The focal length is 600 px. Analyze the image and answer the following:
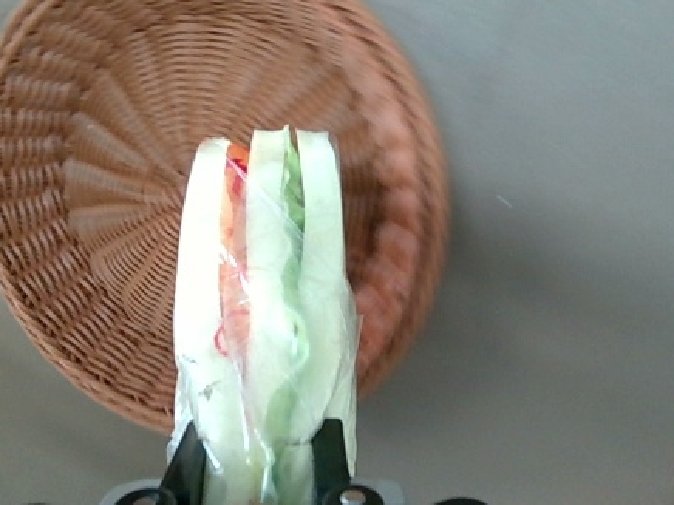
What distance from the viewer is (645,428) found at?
368 millimetres

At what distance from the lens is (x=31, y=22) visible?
0.327 m

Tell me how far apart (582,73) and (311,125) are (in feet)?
0.495

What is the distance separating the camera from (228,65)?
35.3cm

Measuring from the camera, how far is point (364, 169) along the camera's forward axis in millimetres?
349

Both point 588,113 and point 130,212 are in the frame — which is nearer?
point 588,113

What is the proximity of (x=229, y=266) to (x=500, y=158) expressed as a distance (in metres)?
0.225

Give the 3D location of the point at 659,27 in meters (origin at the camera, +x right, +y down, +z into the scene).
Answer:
(0.167, -0.117, 0.315)

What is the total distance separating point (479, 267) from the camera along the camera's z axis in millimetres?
365

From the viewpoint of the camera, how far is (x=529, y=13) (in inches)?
12.82

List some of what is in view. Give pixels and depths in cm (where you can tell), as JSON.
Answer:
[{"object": "reddish-brown wicker basket", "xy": [99, 158], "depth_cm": 38.8}, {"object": "clear-wrapped sandwich", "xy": [265, 315]}]

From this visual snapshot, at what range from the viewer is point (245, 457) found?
13.8cm

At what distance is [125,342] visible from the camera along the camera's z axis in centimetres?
40.4

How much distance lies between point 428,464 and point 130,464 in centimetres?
22.9

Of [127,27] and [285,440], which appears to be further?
[127,27]

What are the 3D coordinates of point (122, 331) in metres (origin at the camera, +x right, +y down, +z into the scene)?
(-0.148, 0.054, 0.407)

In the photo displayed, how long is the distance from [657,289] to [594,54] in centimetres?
13.5

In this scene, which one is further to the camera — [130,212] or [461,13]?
[130,212]
